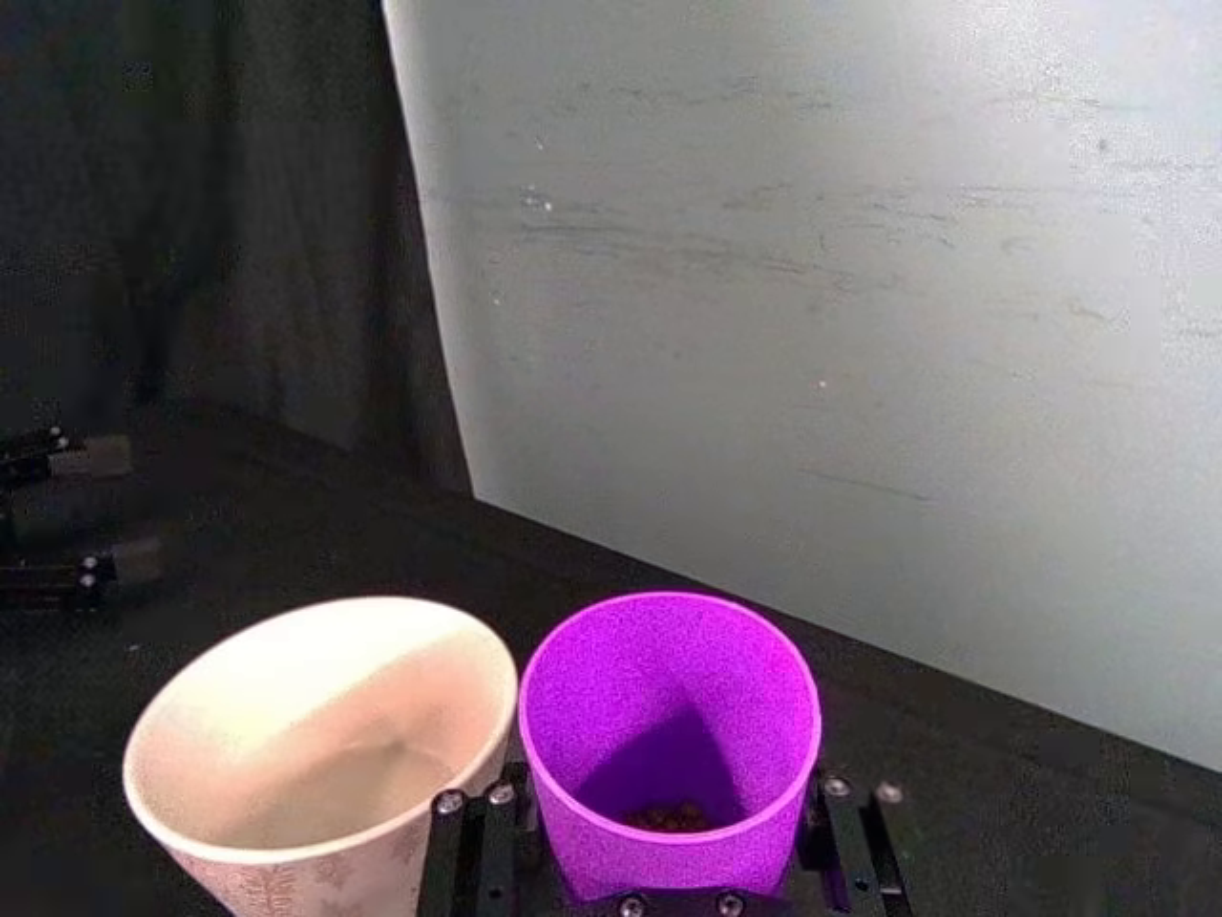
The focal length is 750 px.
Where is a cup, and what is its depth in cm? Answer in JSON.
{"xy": [287, 765], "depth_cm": 31.9}
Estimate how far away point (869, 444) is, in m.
0.70
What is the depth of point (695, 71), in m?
0.67
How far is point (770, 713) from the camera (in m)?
0.15
